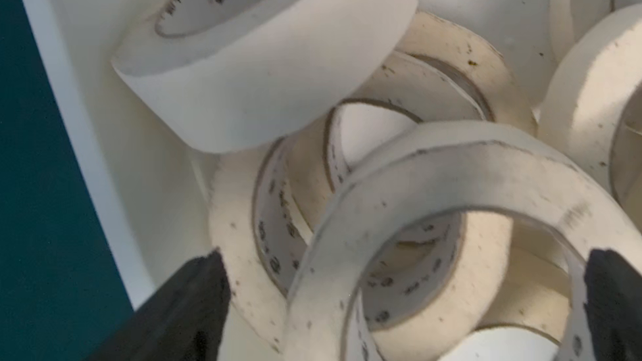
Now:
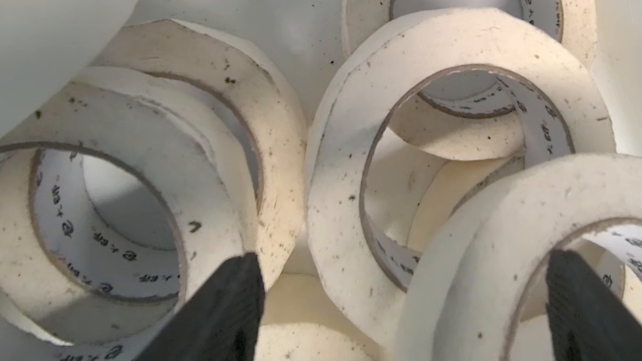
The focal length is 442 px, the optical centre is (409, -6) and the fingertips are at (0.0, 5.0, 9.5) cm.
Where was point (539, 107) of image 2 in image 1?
out of view
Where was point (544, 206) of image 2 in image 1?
out of view
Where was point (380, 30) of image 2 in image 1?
[609, 18]
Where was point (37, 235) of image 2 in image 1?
[329, 180]
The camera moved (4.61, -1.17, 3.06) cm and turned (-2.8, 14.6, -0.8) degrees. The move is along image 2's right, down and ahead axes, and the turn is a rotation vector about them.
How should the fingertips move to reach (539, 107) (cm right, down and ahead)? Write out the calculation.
Match in image 1: out of view, so can't triangulate
Estimated depth ≈ 17.3 cm
Right of the camera ≈ 5.1 cm
Down from the camera ≈ 4.1 cm
From the fingertips = (right, down, depth) − fingertips = (5.1, 4.1, 17.3) − (0.0, 5.0, 9.5) = (5.1, -0.9, 7.8) cm
Would closing now pinch that exact spot? no
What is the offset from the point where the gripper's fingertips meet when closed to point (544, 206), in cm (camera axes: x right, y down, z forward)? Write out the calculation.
Match in image 1: out of view, so can't triangulate
Estimated depth ≈ 12.1 cm
Right of the camera ≈ 3.7 cm
Down from the camera ≈ 5.4 cm
From the fingertips = (right, down, depth) − fingertips = (3.7, 5.4, 12.1) − (0.0, 5.0, 9.5) = (3.7, 0.4, 2.6) cm
Would closing now pinch that exact spot? no
